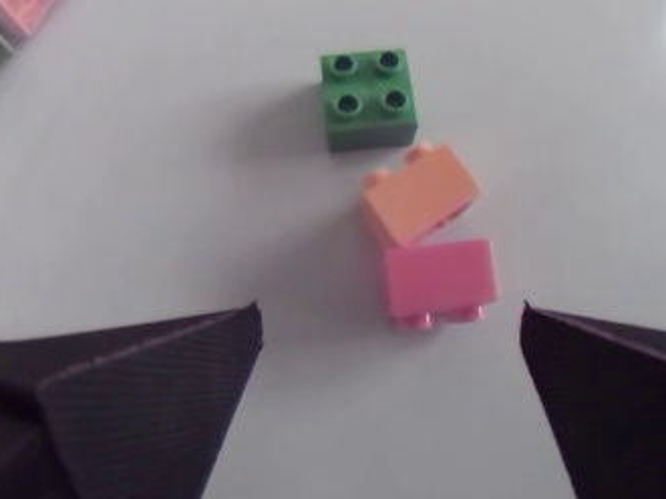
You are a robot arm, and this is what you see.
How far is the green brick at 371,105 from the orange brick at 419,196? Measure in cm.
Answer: ~3.9 cm
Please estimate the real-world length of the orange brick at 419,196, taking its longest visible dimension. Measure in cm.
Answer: That's around 3.3 cm.
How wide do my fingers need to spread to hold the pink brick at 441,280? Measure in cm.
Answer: Just about 2.1 cm.
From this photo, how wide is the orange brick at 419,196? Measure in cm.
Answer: I'd put it at 2.0 cm.
